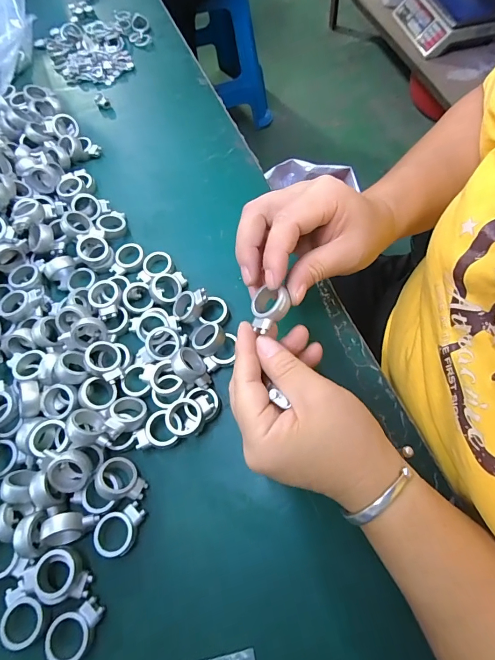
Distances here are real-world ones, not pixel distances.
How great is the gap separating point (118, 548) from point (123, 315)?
0.166 m

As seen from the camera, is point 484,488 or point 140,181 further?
point 140,181

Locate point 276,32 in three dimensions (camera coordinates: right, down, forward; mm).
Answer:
(125, -1270, 1503)

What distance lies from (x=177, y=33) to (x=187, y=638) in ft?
2.024

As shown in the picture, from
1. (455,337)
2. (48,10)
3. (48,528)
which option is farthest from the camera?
(48,10)

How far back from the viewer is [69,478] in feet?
0.870

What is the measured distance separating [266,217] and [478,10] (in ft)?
4.690

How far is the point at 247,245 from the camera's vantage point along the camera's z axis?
0.231m

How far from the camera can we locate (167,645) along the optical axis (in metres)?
0.231

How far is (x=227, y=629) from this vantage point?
233mm

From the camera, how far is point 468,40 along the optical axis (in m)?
1.112

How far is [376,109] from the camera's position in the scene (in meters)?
1.339

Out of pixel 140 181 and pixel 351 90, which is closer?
pixel 140 181

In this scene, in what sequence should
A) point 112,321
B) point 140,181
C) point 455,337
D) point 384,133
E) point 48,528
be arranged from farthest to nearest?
point 384,133 > point 140,181 > point 112,321 > point 48,528 > point 455,337

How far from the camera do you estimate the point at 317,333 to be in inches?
11.79

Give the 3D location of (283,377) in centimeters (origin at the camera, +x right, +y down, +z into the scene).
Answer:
(2.1, 2.7, 21.4)

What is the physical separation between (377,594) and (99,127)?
497mm

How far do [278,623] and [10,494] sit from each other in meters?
0.188

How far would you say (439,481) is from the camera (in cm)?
25.1

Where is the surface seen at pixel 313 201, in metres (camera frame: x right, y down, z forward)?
(0.042, -0.081, 0.226)

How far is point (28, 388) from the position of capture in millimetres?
275

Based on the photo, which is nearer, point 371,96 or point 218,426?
point 218,426

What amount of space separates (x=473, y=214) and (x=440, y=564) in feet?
0.624
